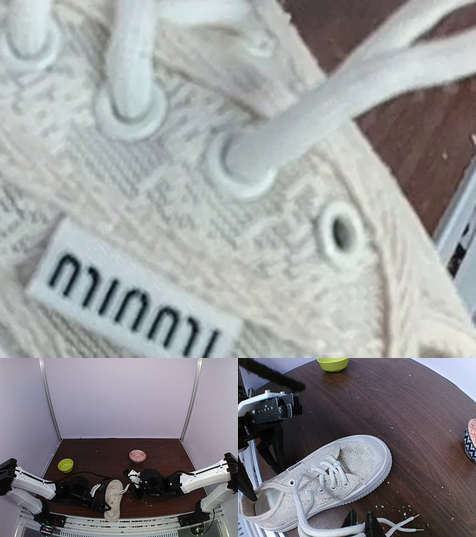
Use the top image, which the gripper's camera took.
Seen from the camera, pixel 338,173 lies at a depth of 7.4 cm.
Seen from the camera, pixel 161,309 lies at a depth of 6.7 cm.
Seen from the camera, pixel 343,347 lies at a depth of 7.1 cm.
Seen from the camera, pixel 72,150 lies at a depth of 6.7 cm.
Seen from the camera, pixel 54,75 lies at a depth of 6.8 cm.
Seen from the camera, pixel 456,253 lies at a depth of 22.5 cm.
